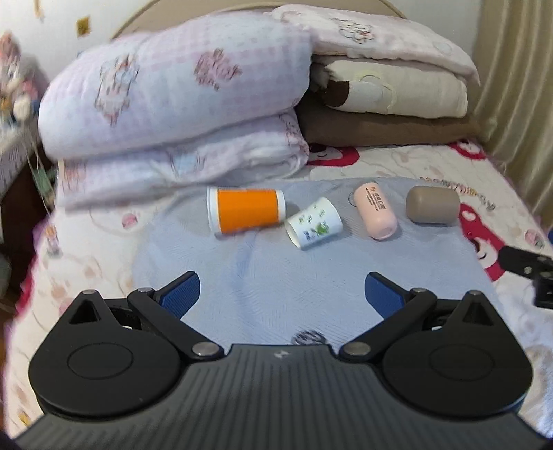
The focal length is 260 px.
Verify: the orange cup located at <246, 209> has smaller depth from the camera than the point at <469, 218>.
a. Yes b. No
a. Yes
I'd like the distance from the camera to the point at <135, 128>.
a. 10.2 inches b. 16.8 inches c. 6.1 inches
b. 16.8 inches
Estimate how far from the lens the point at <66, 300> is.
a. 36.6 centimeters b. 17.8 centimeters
a. 36.6 centimeters
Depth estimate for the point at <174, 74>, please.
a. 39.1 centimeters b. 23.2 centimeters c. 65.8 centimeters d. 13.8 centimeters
a. 39.1 centimeters
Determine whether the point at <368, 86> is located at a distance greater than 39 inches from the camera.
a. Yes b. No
b. No
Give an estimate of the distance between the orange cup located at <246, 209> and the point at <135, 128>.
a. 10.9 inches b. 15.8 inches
a. 10.9 inches
